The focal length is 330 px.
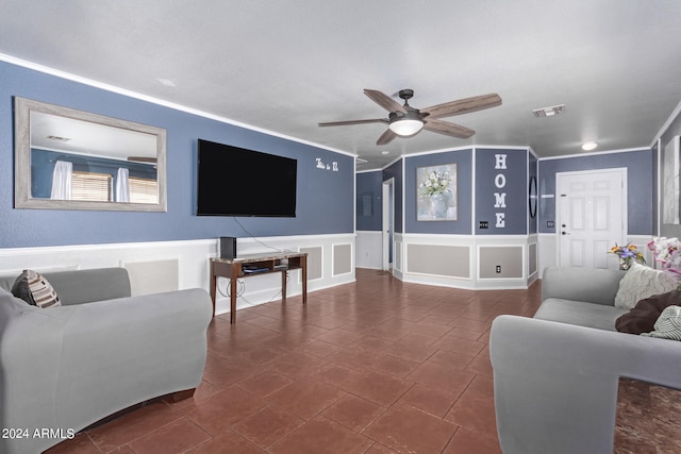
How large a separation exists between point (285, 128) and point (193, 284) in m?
2.30

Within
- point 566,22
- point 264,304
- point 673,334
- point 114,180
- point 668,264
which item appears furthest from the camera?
point 264,304

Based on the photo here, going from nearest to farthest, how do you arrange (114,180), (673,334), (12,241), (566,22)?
(673,334), (566,22), (12,241), (114,180)

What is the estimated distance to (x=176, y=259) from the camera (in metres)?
3.61

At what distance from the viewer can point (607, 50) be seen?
2408 millimetres

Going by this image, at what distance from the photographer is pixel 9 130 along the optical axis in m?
2.57

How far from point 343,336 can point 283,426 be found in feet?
4.79

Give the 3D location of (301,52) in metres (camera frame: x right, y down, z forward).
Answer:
(-0.29, -1.30, 2.46)

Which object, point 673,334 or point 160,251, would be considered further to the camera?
point 160,251

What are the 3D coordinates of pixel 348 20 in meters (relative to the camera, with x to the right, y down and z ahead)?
(0.05, -1.29, 2.07)

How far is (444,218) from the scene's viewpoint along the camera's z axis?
5.88 metres

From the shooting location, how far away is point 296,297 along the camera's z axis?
4961 millimetres

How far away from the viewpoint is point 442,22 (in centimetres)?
209

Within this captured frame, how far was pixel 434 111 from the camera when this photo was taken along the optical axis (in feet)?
9.29

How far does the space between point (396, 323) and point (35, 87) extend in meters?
3.93

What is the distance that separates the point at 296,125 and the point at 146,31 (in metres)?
2.25

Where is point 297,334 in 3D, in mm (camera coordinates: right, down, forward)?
(-429, 1071, 3285)

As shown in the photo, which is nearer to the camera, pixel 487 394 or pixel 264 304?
pixel 487 394

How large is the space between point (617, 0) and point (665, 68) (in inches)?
53.4

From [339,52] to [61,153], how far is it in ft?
8.24

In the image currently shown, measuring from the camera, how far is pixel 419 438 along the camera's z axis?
1700 mm

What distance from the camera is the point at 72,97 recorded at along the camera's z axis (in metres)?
2.90

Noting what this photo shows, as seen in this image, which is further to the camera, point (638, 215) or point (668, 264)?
point (638, 215)
